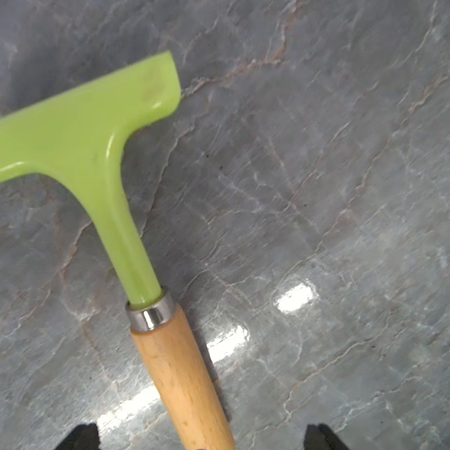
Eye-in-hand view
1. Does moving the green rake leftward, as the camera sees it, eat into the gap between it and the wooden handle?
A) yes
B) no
B
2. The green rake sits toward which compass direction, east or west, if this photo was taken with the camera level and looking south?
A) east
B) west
A
